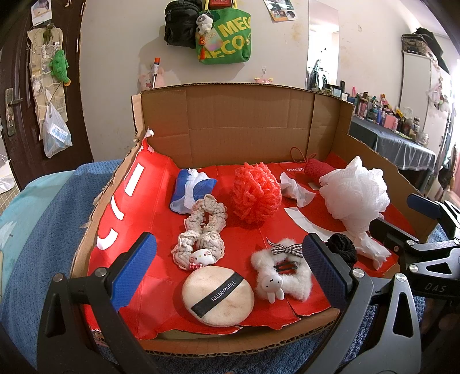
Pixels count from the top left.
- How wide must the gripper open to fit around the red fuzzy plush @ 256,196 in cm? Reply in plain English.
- That'd be about 4.9 centimeters.
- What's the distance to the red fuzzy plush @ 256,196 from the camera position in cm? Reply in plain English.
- About 16.4 centimeters.
